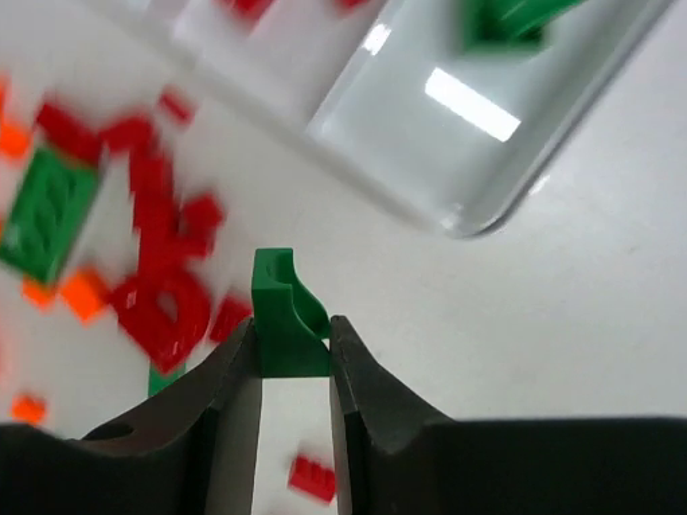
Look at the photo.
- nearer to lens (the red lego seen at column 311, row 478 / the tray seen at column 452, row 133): the tray
